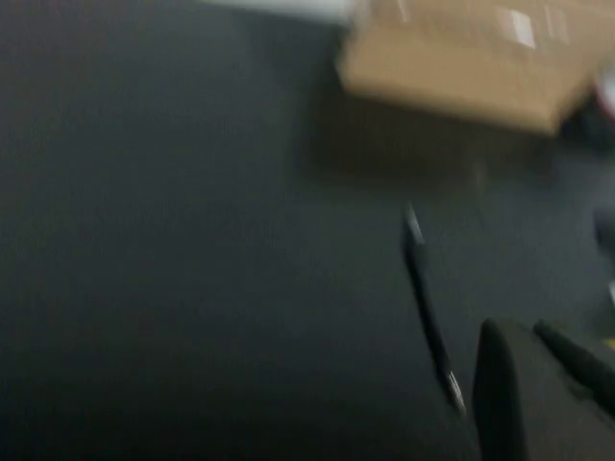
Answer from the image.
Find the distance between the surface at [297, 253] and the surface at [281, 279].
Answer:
About 0.026 m.
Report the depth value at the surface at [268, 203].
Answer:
I'd say 0.420 m.
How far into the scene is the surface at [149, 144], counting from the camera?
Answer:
0.429 m from the camera.
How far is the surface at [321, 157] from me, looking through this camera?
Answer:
It's roughly 0.459 m from the lens.
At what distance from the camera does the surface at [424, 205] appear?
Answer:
Roughly 0.453 m.
